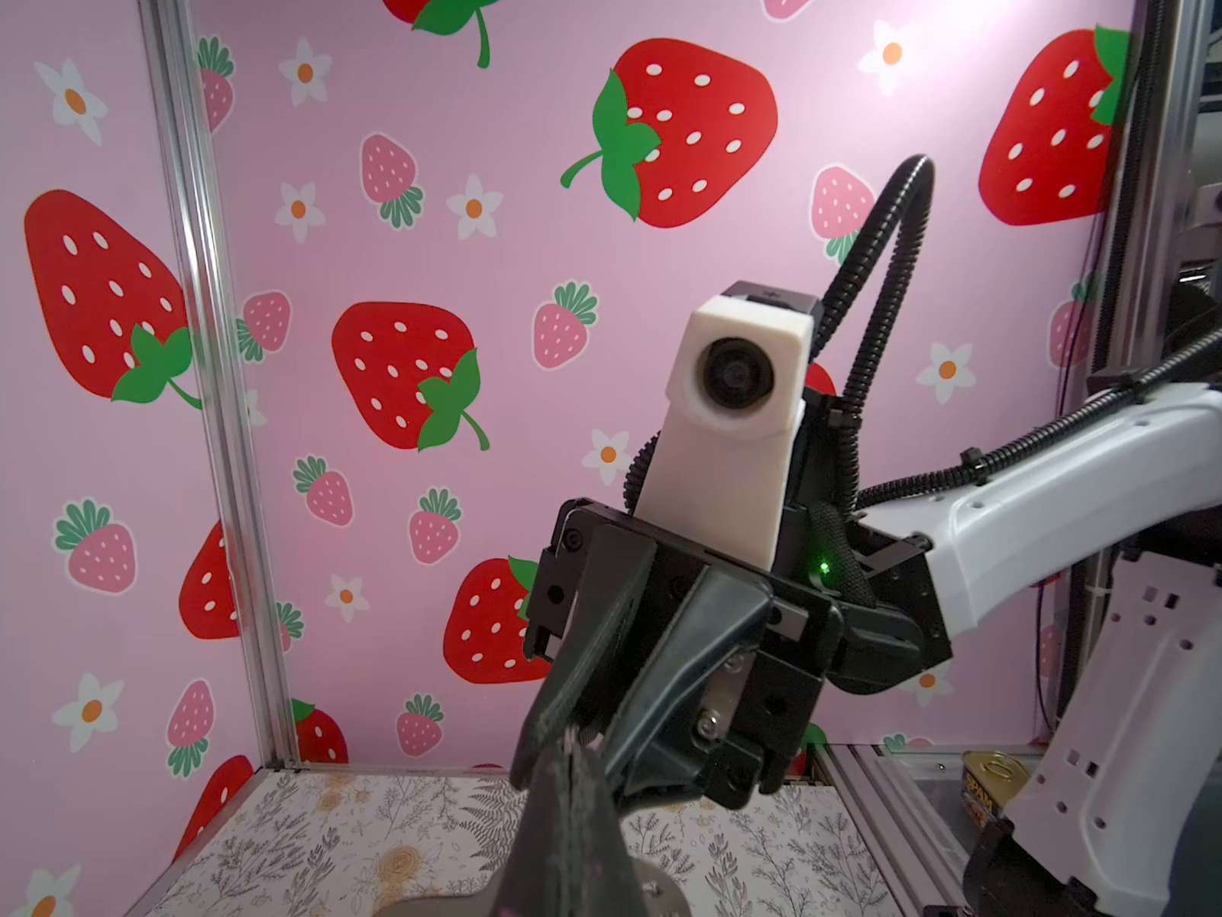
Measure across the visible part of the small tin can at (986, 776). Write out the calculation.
True span ≈ 7.0 cm
Edge pixels: (964, 807), (1004, 754)
Apparent span = sqrt((1004 - 964)^2 + (807 - 754)^2) = 66 px
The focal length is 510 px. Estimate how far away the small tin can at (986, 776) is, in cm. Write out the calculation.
Distance = focal length * true span / apparent span = 510 * 7.0 / 66 = 54.1 cm
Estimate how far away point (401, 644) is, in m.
0.694
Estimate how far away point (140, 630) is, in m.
0.543
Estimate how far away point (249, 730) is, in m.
0.691
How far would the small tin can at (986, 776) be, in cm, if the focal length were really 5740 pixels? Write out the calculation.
Distance = focal length * true span / apparent span = 5740 * 7.0 / 66 = 608.8 cm
